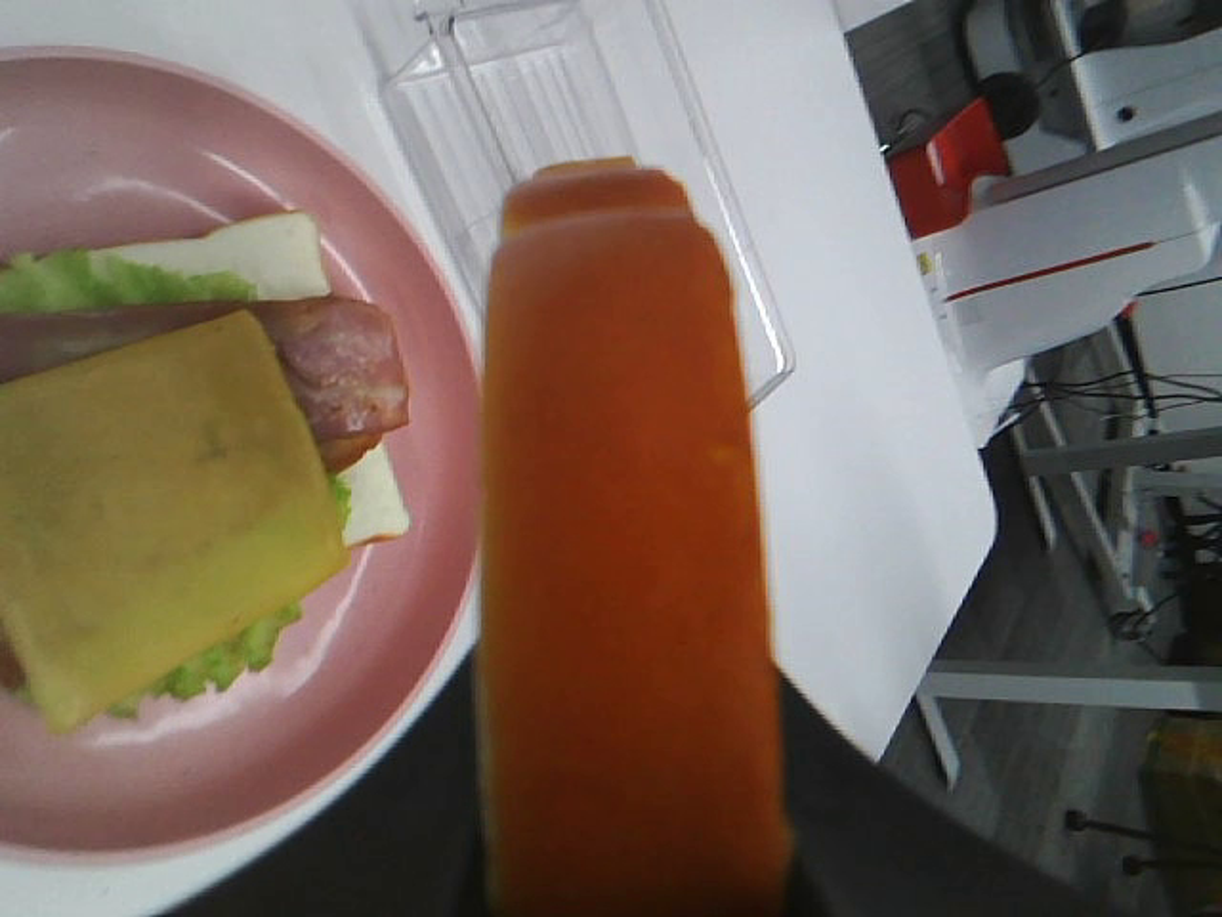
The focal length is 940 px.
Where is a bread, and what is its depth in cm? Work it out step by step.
Location: (631, 721)
Opposite edges: (484, 553), (758, 537)
Span in pixels = √((758 - 484)² + (553 - 537)²) = 274 px
Physical span ≈ 1.9 cm
Distance from the camera = focal length × physical span / span in pixels = 940 × 1.9 / 274 = 6.5 cm
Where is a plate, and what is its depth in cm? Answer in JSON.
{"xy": [125, 148], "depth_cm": 27.6}
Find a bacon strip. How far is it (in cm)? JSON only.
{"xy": [337, 348], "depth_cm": 28.7}
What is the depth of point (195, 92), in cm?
28.0
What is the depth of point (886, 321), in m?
0.638
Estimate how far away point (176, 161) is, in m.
0.286
